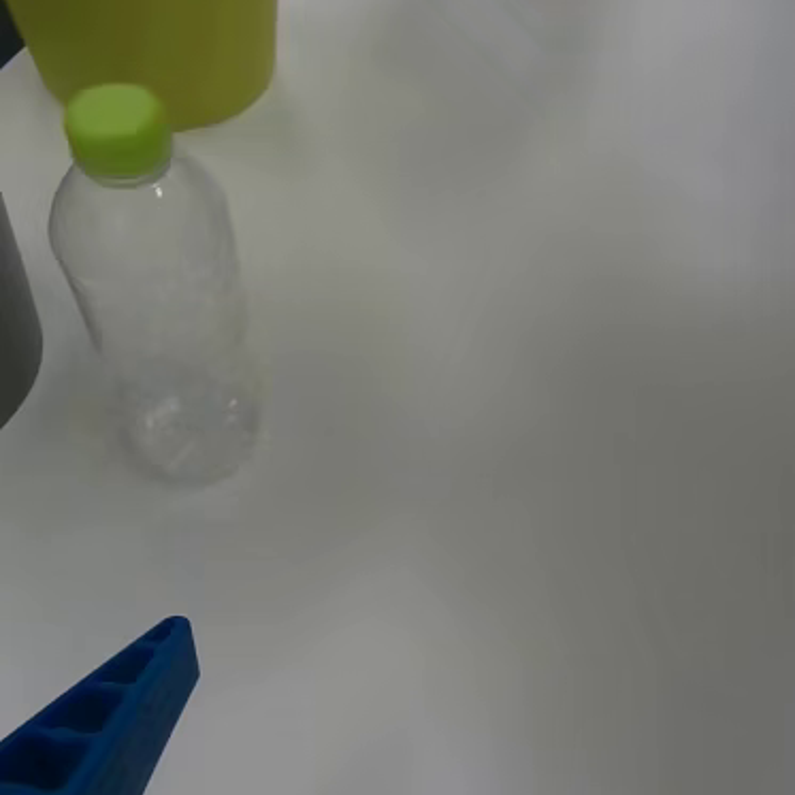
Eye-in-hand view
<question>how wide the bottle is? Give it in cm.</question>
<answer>6.0</answer>
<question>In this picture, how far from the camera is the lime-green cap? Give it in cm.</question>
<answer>26.1</answer>
